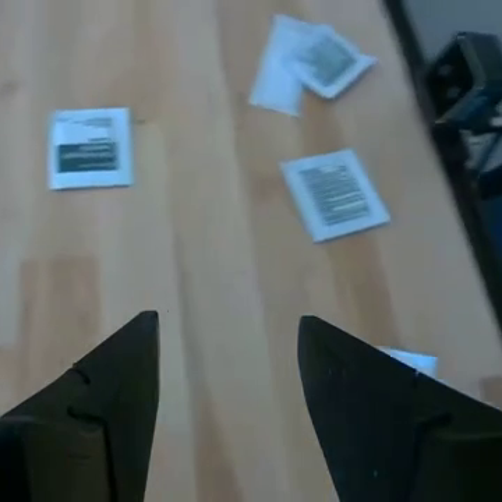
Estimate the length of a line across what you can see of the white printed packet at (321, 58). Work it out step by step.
Physical span ≈ 4.7 cm
Edges: (301, 43), (352, 81)
Span in the image = √((352 - 301)² + (81 - 43)²) = 64 px
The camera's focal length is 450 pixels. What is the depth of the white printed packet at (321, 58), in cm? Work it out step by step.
Distance = focal length × physical span / span in the image = 450 × 4.7 / 64 = 33.0 cm
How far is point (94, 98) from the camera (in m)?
0.30
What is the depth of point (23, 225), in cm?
25.9
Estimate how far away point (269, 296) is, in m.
0.26
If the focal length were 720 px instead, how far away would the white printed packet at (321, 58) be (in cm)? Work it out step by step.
Distance = focal length × physical span / span in the image = 720 × 4.7 / 64 = 52.9 cm
